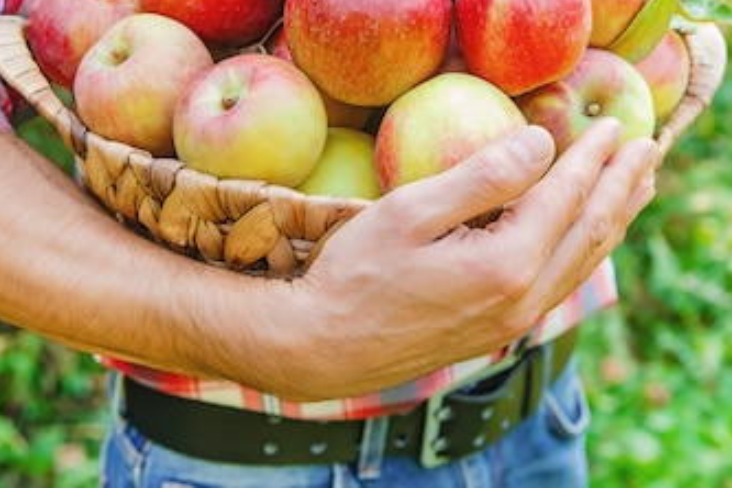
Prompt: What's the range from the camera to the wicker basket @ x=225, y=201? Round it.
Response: about 0.95 metres

